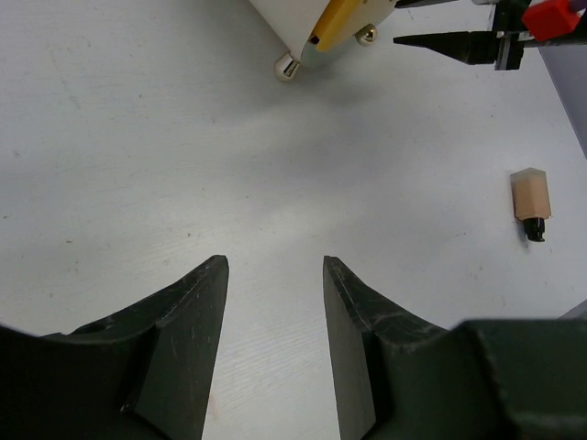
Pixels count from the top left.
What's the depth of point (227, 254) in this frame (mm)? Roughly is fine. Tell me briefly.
The camera is separated from point (227, 254) by 334 millimetres.

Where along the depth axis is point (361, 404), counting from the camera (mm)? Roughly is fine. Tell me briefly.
Point (361, 404) appears at a camera distance of 72 millimetres.

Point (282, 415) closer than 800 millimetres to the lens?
Yep

